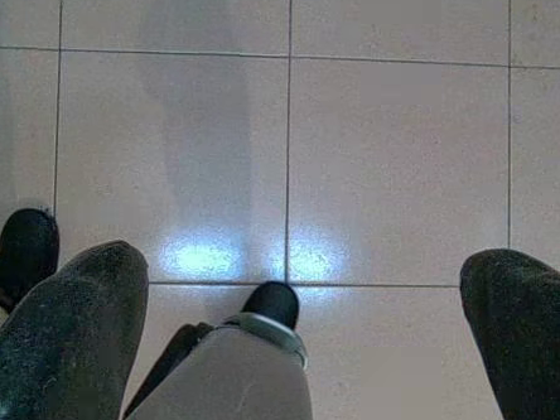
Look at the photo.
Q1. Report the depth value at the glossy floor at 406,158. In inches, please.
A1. 25.7

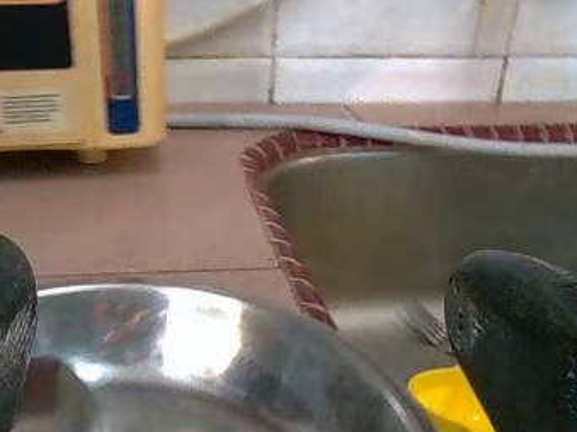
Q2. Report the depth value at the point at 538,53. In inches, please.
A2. 22.8

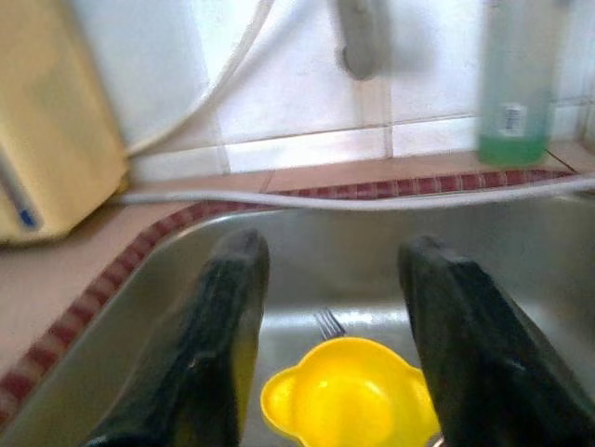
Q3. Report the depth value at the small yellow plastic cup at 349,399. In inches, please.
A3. 11.5

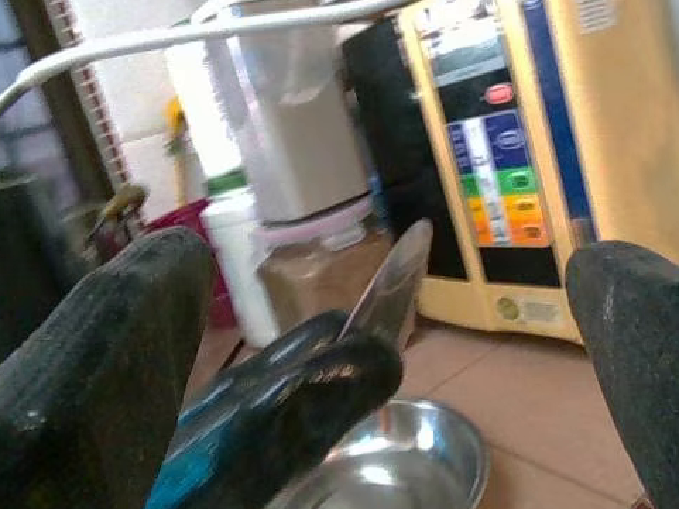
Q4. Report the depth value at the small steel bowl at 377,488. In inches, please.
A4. 14.1

